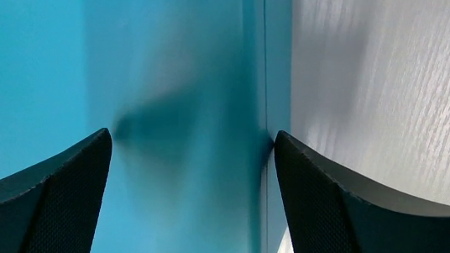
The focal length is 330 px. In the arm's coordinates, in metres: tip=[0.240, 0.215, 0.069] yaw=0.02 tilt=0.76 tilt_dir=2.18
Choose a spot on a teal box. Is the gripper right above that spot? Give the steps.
Teal box: at (144, 28)
Spot straight below the gripper: (191, 140)
Error right in the image ≈ -0.012 m
Error up in the image ≈ 0.049 m
Image right, in the arm's axes = (cos(yaw), sin(yaw)) = (cos(0.02), sin(0.02)) = (1.000, 0.020)
Image up, in the arm's axes = (-sin(yaw), cos(yaw)) = (-0.020, 1.000)
Move = error right * image right + error up * image up = -0.012 * (1.000, 0.020) + 0.049 * (-0.020, 1.000) = (-0.013, 0.049) m
New position = tip + move = (0.240, 0.215) + (-0.013, 0.049) = (0.227, 0.264) m
Distance to move = sqrt((-0.013)^2 + 0.049^2) = 0.051 m
Lined up (within 0.02 m)? 0.051 >= 0.02, so no
